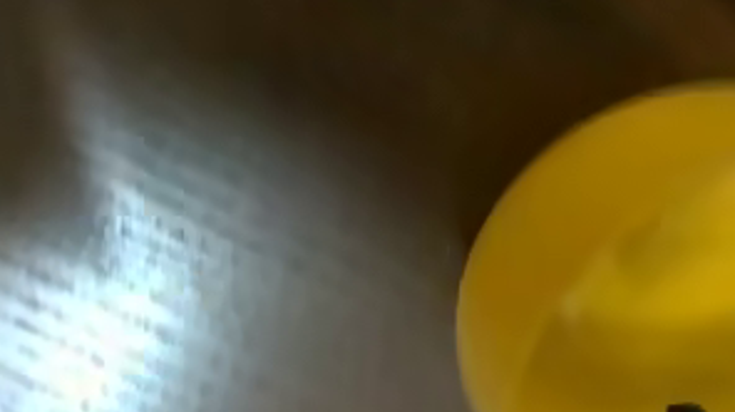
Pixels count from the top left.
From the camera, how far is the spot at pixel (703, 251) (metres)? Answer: Around 0.121 metres.
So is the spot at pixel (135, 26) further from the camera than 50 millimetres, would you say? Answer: Yes.
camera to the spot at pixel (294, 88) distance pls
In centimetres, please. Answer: Around 11.5 centimetres.
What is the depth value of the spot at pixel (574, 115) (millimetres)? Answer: Around 121 millimetres.
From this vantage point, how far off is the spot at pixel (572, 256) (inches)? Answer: Around 4.2 inches.
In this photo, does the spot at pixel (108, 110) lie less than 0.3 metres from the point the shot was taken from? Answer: Yes.
